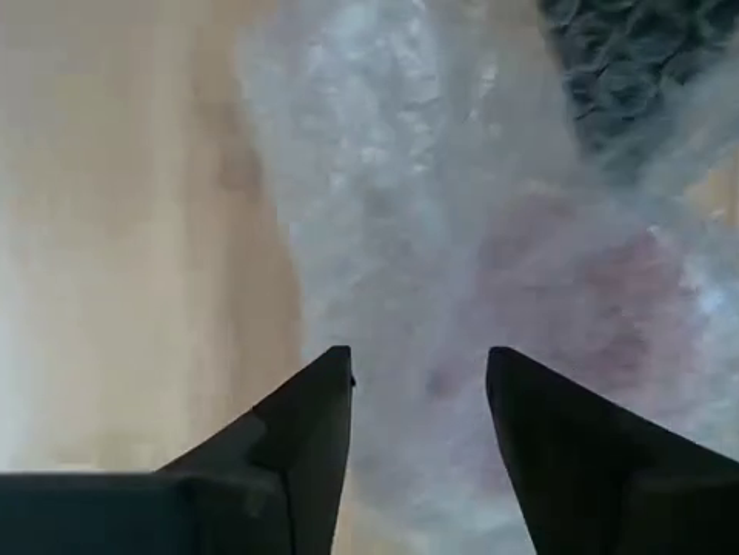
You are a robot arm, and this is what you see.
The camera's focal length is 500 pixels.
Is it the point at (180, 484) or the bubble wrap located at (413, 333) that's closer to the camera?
the point at (180, 484)
